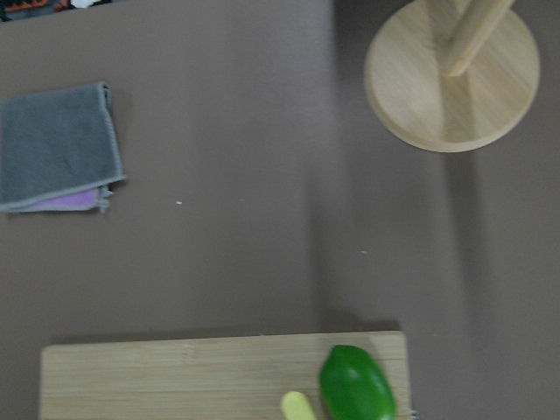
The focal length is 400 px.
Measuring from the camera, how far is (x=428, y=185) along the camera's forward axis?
0.36 m

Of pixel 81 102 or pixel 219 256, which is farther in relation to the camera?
pixel 81 102

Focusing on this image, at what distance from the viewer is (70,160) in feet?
1.32

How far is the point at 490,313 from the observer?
33.9cm

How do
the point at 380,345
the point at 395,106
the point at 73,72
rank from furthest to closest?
1. the point at 73,72
2. the point at 395,106
3. the point at 380,345

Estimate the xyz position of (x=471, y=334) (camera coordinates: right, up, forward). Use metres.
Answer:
(0.159, -0.106, 0.339)

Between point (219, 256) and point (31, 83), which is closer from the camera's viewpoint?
point (219, 256)

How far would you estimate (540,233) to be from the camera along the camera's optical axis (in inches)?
13.51

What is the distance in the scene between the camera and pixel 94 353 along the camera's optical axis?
14.50 inches

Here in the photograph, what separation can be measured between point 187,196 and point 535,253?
12.36 inches

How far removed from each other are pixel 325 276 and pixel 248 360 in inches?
3.90

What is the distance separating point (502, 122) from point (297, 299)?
0.781ft

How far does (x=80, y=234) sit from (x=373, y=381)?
303mm

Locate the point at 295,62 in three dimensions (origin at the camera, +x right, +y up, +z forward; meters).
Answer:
(0.014, 0.143, 0.395)

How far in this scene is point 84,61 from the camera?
42.8 centimetres

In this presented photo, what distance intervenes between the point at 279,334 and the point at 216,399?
2.98 inches

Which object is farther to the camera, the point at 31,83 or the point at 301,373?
the point at 31,83

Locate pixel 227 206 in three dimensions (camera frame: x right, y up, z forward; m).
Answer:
(-0.051, 0.002, 0.385)

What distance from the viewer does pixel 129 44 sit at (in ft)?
1.39

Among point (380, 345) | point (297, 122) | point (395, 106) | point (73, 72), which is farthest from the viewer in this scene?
point (73, 72)

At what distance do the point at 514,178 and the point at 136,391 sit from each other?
1.248ft

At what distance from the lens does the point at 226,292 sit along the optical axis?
37.4cm

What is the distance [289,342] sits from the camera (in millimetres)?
346
